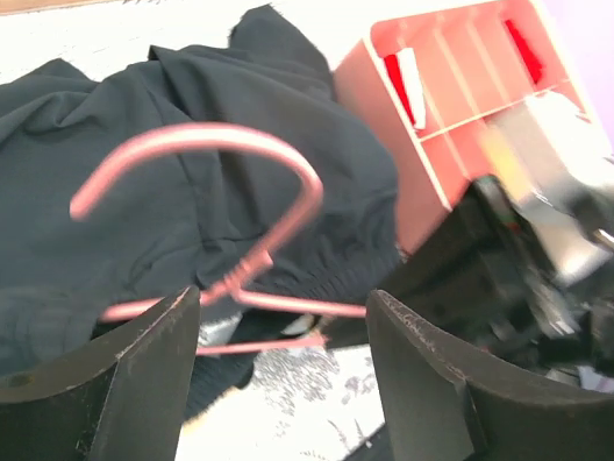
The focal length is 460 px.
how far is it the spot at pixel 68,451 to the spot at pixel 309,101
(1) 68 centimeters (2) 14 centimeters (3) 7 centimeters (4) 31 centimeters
(4) 31 centimeters
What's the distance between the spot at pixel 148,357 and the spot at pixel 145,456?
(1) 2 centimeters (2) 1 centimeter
(1) 2 centimeters
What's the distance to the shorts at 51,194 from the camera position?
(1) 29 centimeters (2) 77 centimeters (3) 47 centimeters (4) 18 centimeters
(1) 29 centimeters
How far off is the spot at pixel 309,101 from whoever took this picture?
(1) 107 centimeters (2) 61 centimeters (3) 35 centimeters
(3) 35 centimeters
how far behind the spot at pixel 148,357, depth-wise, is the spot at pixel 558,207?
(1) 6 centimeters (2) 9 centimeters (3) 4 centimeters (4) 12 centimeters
(1) 6 centimeters
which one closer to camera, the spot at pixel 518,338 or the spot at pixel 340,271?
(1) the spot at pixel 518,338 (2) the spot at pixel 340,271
(1) the spot at pixel 518,338
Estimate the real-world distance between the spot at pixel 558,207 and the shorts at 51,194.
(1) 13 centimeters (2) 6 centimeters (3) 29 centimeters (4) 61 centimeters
(3) 29 centimeters
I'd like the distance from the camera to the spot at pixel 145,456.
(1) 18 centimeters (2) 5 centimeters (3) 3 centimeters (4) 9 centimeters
(4) 9 centimeters
